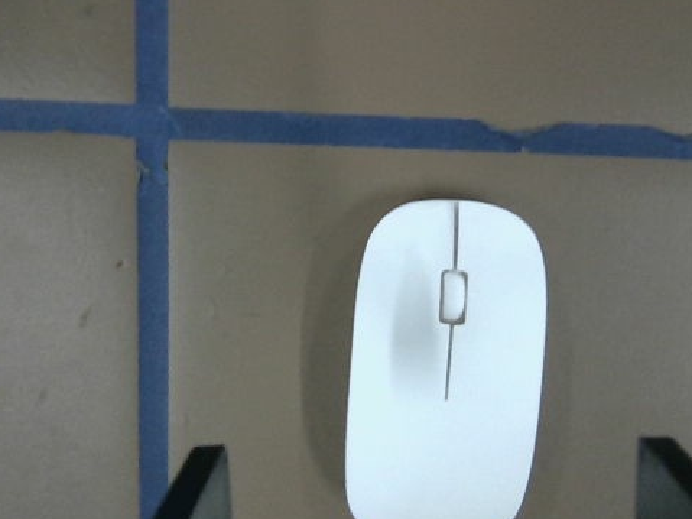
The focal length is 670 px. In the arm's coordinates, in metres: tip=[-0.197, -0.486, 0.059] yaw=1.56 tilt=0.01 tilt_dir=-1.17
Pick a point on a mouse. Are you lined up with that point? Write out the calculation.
Mouse: pixel (445, 365)
Going straight down, the gripper lands at: (420, 398)
Gap right in the image ≈ 0.008 m
Gap up in the image ≈ 0.010 m
Image right, in the arm's axes = (cos(yaw), sin(yaw)) = (cos(1.56), sin(1.56)) = (0.011, 1.000)
Image up, in the arm's axes = (-sin(yaw), cos(yaw)) = (-1.000, 0.011)
Move = gap right * image right + gap up * image up = 0.008 * (0.011, 1.000) + 0.010 * (-1.000, 0.011) = (-0.010, 0.008) m
New position = tip + move = (-0.197, -0.486) + (-0.010, 0.008) = (-0.207, -0.478) m
Length of the move = sqrt((-0.010)^2 + 0.008^2) = 0.013 m
Lined up (within 0.02 m)? 0.013 < 0.02, so yes
